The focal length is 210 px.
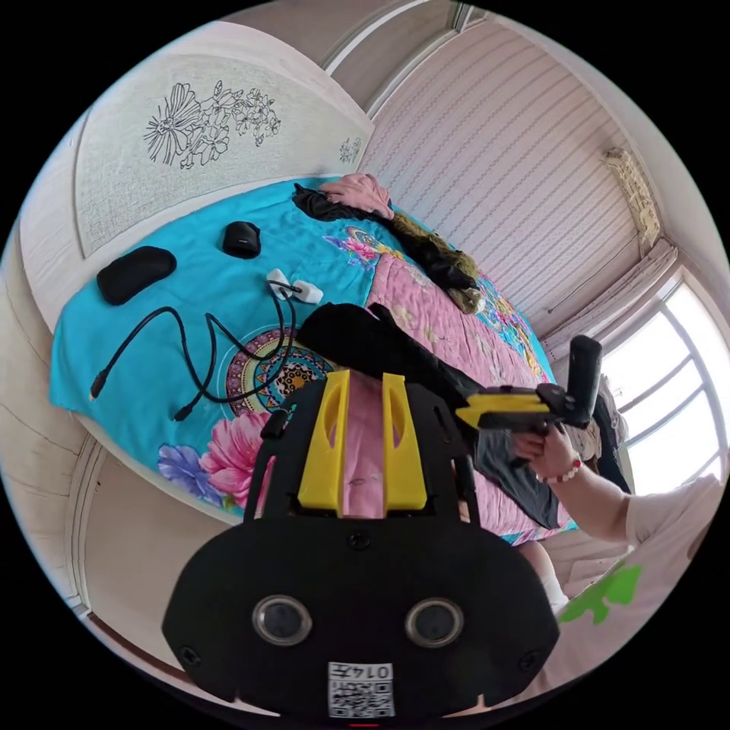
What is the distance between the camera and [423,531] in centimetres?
4.8

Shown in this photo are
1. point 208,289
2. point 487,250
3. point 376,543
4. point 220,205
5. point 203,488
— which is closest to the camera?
point 376,543

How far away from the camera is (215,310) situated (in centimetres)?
29.1

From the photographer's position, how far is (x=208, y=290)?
11.67 inches

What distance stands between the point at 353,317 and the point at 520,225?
85.84 inches

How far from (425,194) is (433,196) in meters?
0.07

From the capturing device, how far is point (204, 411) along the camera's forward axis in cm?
22.8

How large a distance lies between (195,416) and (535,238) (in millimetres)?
2592

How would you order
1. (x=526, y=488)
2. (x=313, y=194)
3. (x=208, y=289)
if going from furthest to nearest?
(x=313, y=194) → (x=526, y=488) → (x=208, y=289)

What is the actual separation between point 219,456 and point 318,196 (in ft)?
3.15

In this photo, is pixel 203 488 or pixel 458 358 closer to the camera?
pixel 203 488

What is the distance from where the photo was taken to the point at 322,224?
661 mm

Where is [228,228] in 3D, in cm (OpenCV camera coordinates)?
(-33.9, -34.8, 38.3)

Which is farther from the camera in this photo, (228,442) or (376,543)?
(228,442)

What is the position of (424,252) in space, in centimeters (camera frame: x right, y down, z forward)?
(26.3, -55.4, 88.5)

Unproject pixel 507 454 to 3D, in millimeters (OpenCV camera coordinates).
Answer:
(390, 229, 498)

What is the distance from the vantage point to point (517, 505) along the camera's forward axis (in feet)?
1.49

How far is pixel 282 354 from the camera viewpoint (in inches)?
12.76

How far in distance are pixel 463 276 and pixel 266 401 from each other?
959mm

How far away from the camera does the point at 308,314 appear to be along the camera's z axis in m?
0.40

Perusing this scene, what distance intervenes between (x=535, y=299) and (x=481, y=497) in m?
2.51

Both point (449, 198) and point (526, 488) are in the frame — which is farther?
point (449, 198)

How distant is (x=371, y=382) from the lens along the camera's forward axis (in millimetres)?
374
